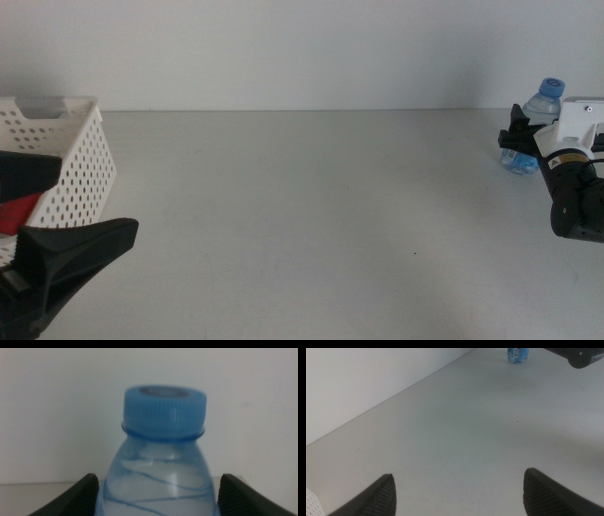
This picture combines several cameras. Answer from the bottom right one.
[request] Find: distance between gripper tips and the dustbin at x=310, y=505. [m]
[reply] 0.441 m.
